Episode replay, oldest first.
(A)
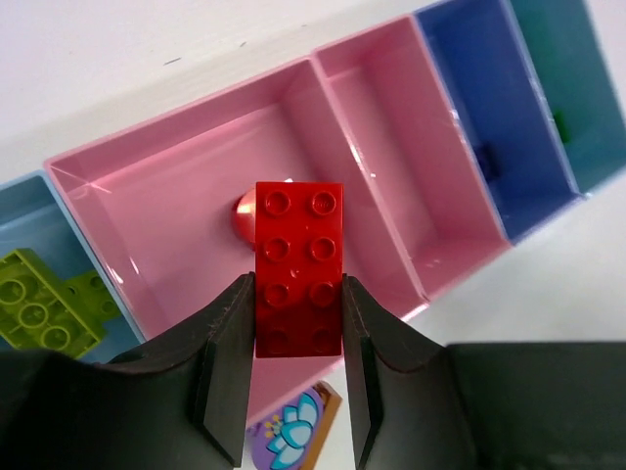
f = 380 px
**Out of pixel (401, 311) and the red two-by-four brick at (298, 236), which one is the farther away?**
pixel (401, 311)

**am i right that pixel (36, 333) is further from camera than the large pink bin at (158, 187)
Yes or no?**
no

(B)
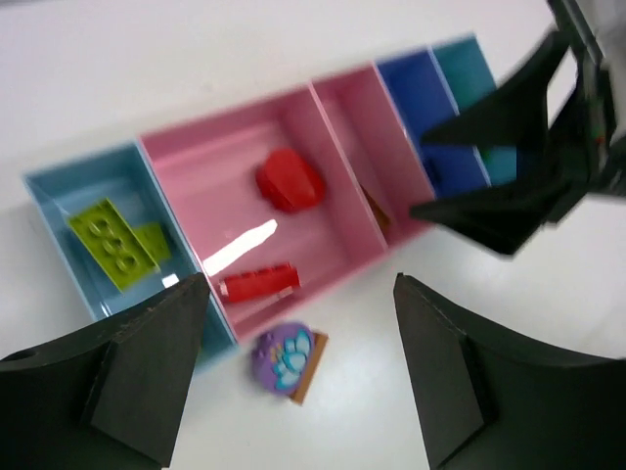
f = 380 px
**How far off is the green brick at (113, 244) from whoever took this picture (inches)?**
10.8 inches

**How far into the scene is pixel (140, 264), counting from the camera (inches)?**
11.0 inches

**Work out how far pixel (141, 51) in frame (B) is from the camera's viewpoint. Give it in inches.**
13.7 inches

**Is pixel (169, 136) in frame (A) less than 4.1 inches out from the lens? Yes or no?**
no

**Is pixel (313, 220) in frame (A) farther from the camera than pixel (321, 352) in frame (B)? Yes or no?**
no

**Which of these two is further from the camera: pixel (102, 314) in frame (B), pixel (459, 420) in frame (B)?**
pixel (102, 314) in frame (B)

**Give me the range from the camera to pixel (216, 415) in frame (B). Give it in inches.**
12.9 inches

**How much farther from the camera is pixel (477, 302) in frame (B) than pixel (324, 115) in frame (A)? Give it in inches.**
8.8 inches

